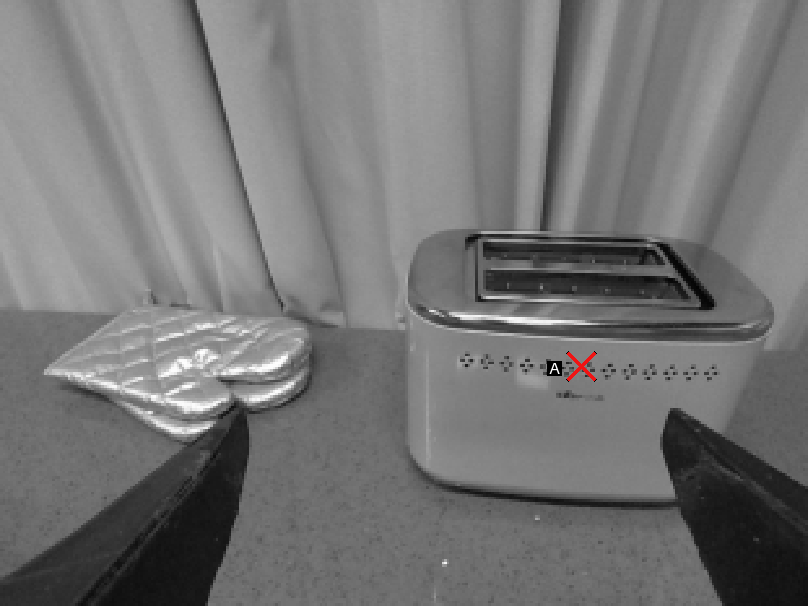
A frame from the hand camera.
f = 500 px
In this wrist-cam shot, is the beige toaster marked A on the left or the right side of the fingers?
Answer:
From what I can see, right.
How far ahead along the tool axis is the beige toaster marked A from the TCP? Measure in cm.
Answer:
19.0 centimeters forward.
